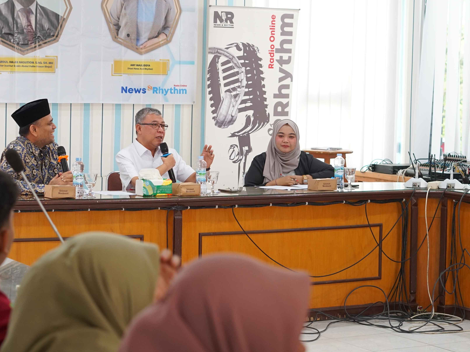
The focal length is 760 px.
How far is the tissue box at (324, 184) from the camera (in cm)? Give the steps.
Opposite edges: (307, 184), (337, 184)
Actual span ≈ 18.0 cm
Span in the image = 337 - 307 = 30 px
Depth = focal length * actual span / span in the image = 760 * 18.0 / 30 = 456.0 cm
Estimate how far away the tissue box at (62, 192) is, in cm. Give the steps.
Opposite edges: (44, 191), (75, 191)
Actual span ≈ 16.9 cm
Span in the image = 75 - 44 = 31 px
Depth = focal length * actual span / span in the image = 760 * 16.9 / 31 = 414.3 cm
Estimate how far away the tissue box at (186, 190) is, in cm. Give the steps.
Opposite edges: (172, 189), (200, 189)
Actual span ≈ 15.9 cm
Span in the image = 200 - 172 = 28 px
Depth = focal length * actual span / span in the image = 760 * 15.9 / 28 = 431.6 cm
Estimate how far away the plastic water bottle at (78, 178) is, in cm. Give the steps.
Opposite edges: (77, 157), (78, 199)
Actual span ≈ 22.6 cm
Span in the image = sqrt((78 - 77)^2 + (199 - 157)^2) = 42 px
Depth = focal length * actual span / span in the image = 760 * 22.6 / 42 = 409.0 cm
